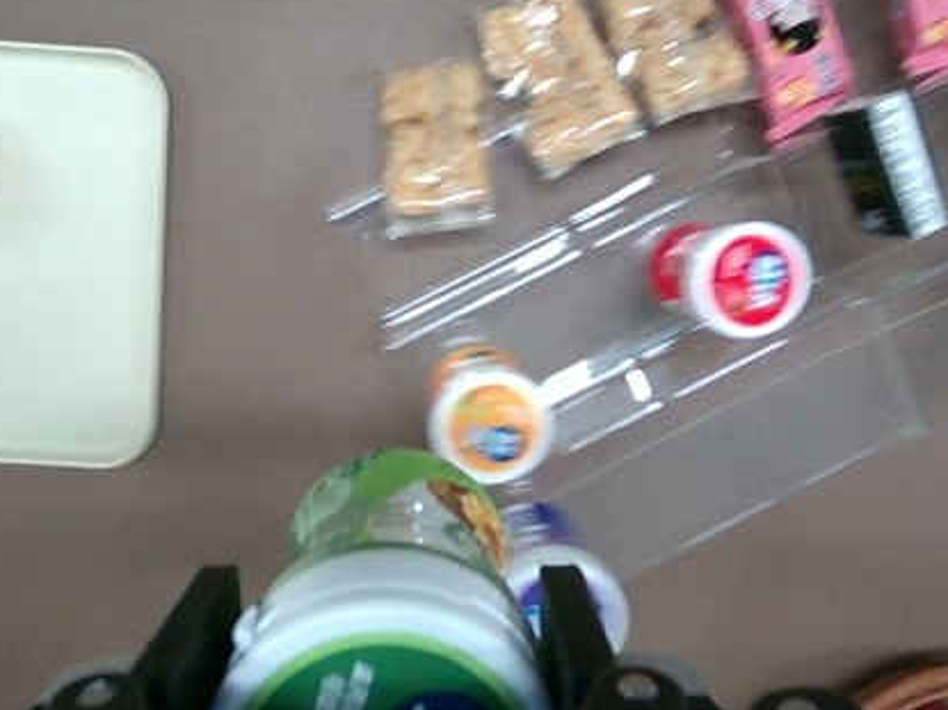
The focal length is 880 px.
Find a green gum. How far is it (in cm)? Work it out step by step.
Pixel: (380, 686)
Edge pixels: (236, 646), (535, 646)
Span in the image = 535 - 236 = 299 px
True span ~ 4.4 cm
Distance from the camera = focal length * true span / span in the image = 880 * 4.4 / 299 = 12.9 cm
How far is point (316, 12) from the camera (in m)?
0.559
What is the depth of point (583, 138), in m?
0.524
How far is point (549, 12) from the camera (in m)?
0.537
